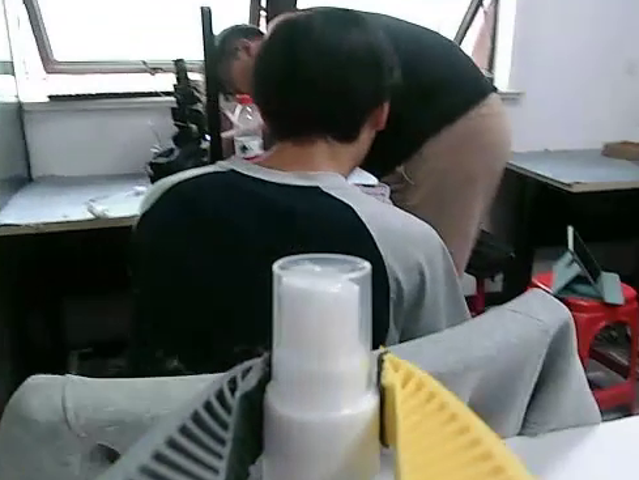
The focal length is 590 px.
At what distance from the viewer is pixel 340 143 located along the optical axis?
733 mm

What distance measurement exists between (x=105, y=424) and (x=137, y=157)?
180.5 centimetres

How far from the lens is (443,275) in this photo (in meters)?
0.674

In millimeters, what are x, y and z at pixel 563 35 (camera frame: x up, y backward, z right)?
(806, -2321, 967)

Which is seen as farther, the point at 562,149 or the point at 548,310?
the point at 562,149

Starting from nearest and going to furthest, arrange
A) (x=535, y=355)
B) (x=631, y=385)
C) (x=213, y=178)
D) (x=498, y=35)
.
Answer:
(x=535, y=355) → (x=213, y=178) → (x=631, y=385) → (x=498, y=35)

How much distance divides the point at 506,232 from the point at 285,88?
5.764ft

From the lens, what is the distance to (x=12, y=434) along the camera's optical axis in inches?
17.68

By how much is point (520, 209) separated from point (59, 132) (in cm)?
168.4

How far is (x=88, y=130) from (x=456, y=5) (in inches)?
53.58

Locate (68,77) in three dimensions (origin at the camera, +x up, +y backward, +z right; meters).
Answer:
(0.543, -2.024, -0.840)

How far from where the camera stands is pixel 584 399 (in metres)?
0.585

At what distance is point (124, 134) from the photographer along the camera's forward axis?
6.863 feet

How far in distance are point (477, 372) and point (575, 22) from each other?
87.87 inches

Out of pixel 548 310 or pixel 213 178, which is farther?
pixel 213 178

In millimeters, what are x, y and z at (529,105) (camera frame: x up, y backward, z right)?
(552, -2402, 862)

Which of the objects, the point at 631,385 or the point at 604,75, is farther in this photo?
the point at 604,75

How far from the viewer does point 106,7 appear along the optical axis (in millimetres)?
1965

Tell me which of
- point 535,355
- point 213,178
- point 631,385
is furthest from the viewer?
point 631,385

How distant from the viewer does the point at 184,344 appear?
0.681 meters

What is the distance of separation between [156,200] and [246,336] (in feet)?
0.652

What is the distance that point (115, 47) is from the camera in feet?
6.617

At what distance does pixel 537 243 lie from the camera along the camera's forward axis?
2.123m
